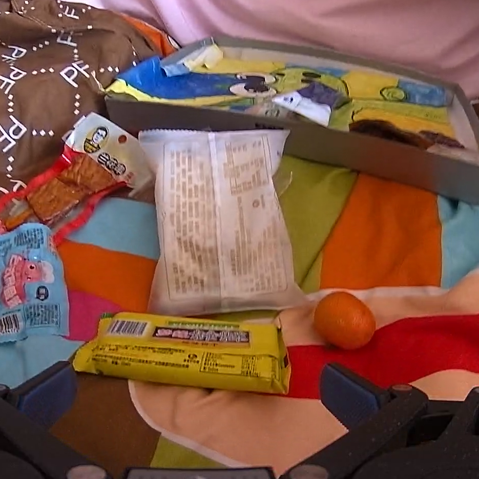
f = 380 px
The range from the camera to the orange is 7.9 inches.
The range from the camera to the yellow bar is 7.4 inches.
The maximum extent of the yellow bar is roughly 4.1 inches.
